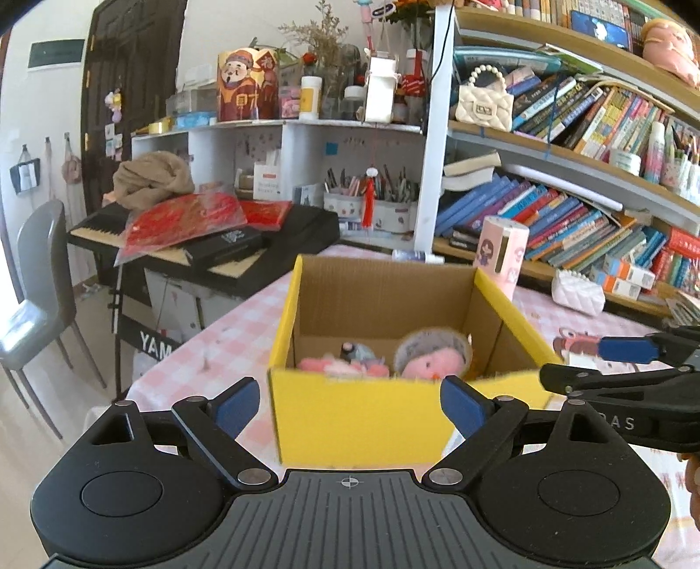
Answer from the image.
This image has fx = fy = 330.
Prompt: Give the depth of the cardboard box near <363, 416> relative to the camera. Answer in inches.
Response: It's about 9.1 in away.

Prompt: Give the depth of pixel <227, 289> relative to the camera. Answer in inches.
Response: It's about 23.4 in away.

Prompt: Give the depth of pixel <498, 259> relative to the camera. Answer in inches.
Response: It's about 19.0 in away.

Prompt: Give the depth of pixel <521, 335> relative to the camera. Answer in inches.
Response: It's about 11.7 in away.

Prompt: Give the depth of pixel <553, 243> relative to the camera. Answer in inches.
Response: It's about 26.9 in away.

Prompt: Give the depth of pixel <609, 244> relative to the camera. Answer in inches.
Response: It's about 24.1 in away.

